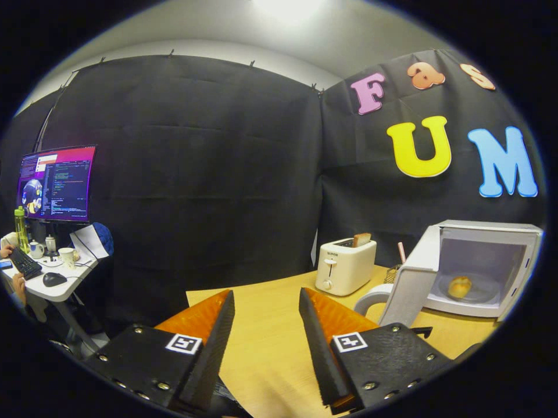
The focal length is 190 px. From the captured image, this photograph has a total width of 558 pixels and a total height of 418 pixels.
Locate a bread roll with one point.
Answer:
(460, 286)

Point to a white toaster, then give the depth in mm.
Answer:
[344,265], 469 mm

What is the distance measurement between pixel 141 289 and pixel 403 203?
1.234 m

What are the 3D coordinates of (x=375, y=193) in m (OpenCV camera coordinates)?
(0.461, -0.088, 0.829)

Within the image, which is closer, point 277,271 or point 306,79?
point 277,271

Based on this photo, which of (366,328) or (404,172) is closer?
(366,328)

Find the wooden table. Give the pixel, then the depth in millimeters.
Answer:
(268,331), 325 millimeters

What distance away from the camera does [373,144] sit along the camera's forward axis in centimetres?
83.1

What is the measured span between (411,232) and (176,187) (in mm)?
1014

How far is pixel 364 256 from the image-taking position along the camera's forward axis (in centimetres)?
50.1

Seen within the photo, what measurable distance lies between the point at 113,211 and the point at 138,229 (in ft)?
0.488

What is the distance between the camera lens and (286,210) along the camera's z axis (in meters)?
0.991

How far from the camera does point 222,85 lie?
80.4cm

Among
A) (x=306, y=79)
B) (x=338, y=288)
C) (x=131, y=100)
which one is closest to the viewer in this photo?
(x=338, y=288)

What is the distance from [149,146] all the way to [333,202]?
0.993m

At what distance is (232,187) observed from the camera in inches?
33.34

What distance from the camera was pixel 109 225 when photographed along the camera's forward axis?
1.831 ft

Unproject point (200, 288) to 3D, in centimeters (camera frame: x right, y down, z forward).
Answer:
(-36.2, 42.5, 75.6)

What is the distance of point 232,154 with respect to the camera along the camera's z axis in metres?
0.845

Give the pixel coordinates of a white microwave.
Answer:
(495, 233)

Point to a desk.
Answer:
[59, 287]

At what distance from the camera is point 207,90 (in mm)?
764
